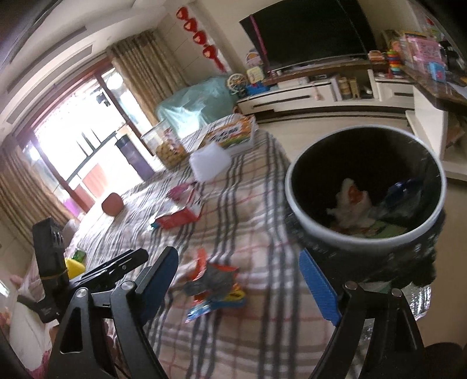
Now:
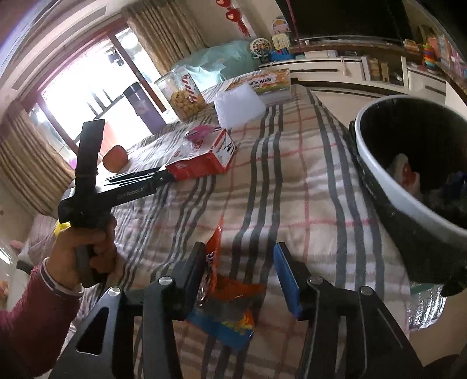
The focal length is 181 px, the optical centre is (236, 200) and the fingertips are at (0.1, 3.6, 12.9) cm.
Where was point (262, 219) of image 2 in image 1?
[224, 248]
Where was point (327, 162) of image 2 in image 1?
[265, 204]
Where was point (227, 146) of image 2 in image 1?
[197, 201]
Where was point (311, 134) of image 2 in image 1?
[258, 183]
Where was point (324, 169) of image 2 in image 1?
[263, 210]
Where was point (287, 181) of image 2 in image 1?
[241, 221]
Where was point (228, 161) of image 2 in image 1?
[200, 211]
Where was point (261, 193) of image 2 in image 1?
[224, 231]
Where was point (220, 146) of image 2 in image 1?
[192, 202]
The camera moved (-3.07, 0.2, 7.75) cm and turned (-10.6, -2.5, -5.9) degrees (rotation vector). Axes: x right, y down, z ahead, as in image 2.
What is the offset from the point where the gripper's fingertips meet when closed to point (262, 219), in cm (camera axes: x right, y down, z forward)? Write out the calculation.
In image 1: (224, 248)
Lens distortion: small
With the camera's turn undone = (224, 248) rotated by (10.6, 2.5, 5.9) degrees = (229, 212)
Shift in x = 229 - 262 = -33 px
Pixels from centre = 229 - 236 = -7 px
Depth = (focal length × move right - pixels from centre × move ahead) / shift = (181 × (-3.07) - (-7) × 7.75) / (-33) = (-555.67 - (-54.25)) / (-33) = -501.42 / (-33) = 15.2 cm
Right of the camera = (x - centre x) × depth / focal length = (262 - 236) × 15.2 / 181 = 2.2 cm
Down from the camera = (y - centre y) × depth / focal length = (219 - 200) × 15.2 / 181 = 1.6 cm
Offset = (right, down, depth) - fingertips = (2.2, 1.6, 15.2) - (0.1, 3.6, 12.9) = (2.1, -2.0, 2.3) cm
Is that point where the fingertips would close? no
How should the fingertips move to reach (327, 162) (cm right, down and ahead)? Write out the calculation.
In image 1: (265, 204)
Lens distortion: too large to triangulate
Depth by eye ≈ 13.7 cm
Right of the camera ≈ 7.7 cm
Down from the camera ≈ -3.2 cm
Offset = (right, down, depth) - fingertips = (7.7, -3.2, 13.7) - (0.1, 3.6, 12.9) = (7.6, -6.8, 0.8) cm
Is that point where the fingertips would close? no
